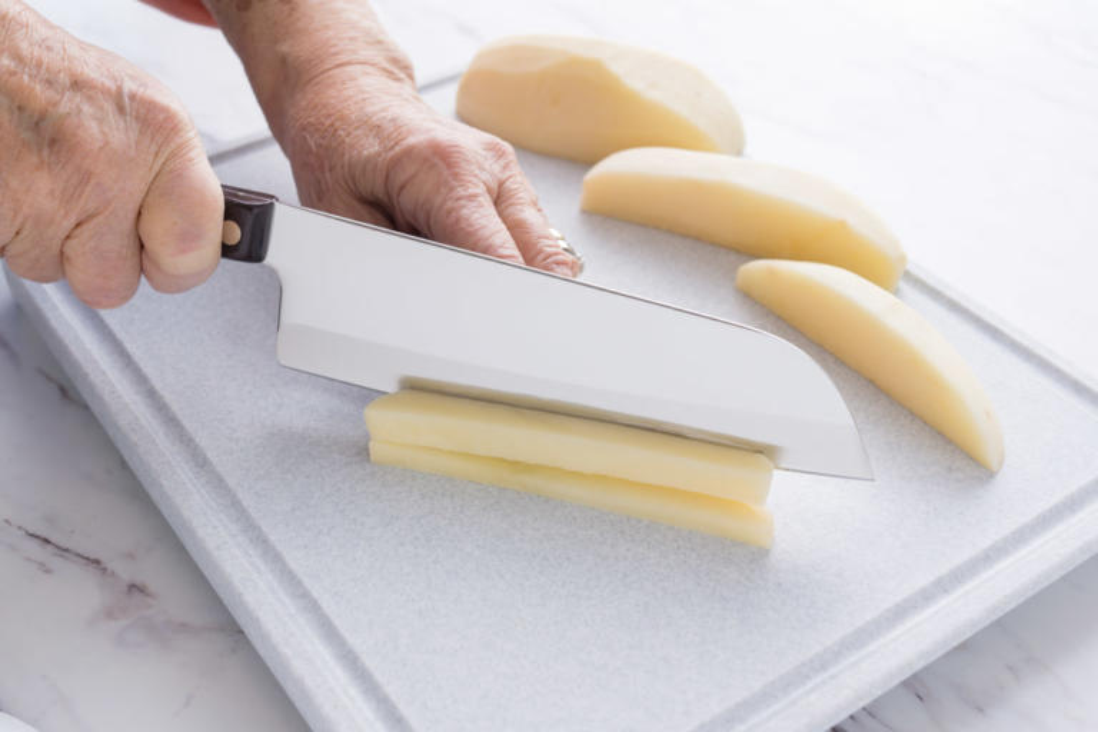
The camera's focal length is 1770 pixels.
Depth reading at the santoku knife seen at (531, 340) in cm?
43.0 centimeters
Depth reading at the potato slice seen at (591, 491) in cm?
43.7 centimeters
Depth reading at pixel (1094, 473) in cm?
45.5 centimeters
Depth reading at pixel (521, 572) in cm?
42.3 centimeters
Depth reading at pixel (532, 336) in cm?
43.0 centimeters
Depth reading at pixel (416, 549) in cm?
42.6 centimeters
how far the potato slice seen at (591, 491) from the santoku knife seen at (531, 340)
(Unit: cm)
4.0 centimeters
